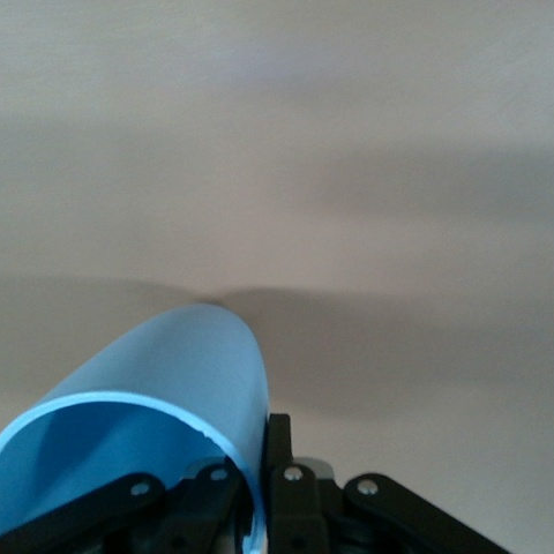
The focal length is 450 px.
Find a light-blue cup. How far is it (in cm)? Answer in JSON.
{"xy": [172, 397], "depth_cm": 11.0}
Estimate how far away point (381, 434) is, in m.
0.268
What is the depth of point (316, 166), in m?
0.210
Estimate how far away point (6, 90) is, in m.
0.200
